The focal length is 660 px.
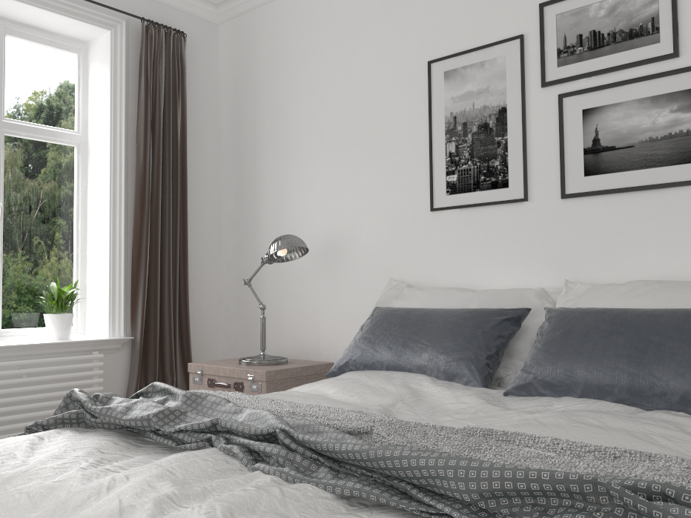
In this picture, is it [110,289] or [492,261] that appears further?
[110,289]

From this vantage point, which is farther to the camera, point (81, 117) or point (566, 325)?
point (81, 117)

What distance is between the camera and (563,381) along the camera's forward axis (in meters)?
2.30

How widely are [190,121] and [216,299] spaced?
1252mm

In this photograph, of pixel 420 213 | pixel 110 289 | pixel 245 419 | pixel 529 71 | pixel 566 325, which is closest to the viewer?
pixel 245 419

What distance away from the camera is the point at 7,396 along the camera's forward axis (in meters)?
3.54

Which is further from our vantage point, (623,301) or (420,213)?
(420,213)

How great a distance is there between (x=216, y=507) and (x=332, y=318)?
8.85 ft

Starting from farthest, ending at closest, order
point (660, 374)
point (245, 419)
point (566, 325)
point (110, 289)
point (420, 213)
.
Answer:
point (110, 289)
point (420, 213)
point (566, 325)
point (660, 374)
point (245, 419)

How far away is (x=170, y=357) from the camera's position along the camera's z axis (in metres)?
4.16

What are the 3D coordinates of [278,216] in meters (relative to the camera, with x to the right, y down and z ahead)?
(-0.44, -0.28, 4.28)

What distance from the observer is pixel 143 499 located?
52.6 inches

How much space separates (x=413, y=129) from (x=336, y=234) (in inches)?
30.9

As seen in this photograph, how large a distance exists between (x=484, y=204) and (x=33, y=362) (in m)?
2.54

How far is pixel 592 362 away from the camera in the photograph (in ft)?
7.39

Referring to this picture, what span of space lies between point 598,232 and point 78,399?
2.22 meters

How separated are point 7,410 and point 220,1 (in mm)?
3019

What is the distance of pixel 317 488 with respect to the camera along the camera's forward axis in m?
1.37

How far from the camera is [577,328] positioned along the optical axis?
241 centimetres

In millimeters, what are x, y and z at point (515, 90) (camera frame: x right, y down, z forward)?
(825, -820, 3205)

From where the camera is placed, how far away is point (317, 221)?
4.05 metres

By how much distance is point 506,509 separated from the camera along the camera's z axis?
1137mm

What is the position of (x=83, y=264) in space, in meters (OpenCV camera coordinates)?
(-1.70, 0.04, 4.23)
